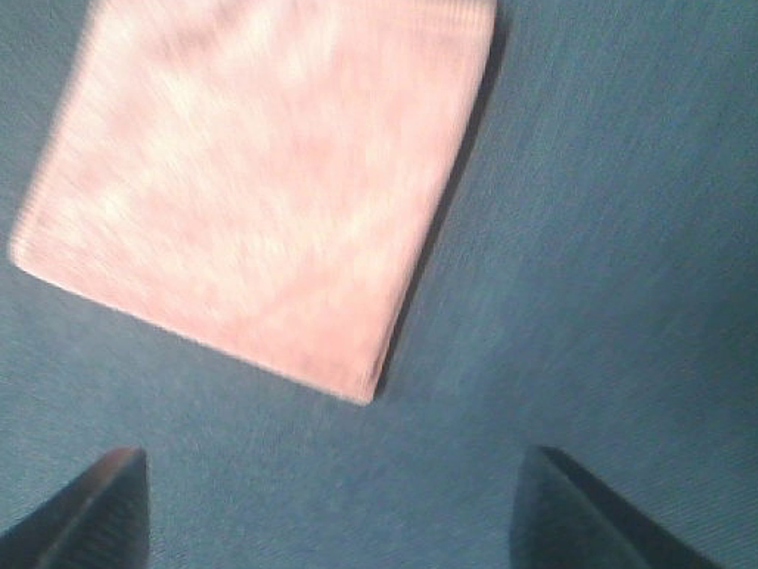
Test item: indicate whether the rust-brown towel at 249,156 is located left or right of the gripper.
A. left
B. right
A
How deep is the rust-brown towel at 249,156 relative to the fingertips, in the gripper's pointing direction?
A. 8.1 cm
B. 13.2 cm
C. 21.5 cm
C
